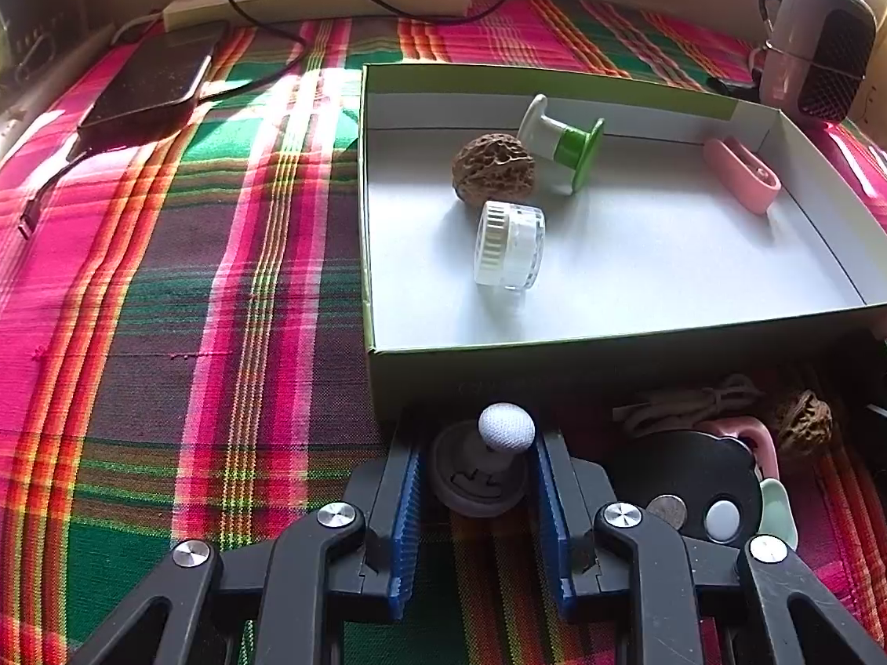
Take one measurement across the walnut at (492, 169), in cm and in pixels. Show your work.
Real size ≈ 3.1 cm
Opposite edges: (451, 175), (534, 163)
Size in the image = √((534 - 451)² + (175 - 163)²) = 84 px
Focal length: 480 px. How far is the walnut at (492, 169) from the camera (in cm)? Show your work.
Depth = focal length · real size / size in the image = 480 · 3.1 / 84 = 17.7 cm
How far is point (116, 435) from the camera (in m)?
0.111
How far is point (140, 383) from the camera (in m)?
0.123
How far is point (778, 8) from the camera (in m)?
0.290
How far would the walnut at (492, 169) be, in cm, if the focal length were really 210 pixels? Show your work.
Depth = focal length · real size / size in the image = 210 · 3.1 / 84 = 7.8 cm
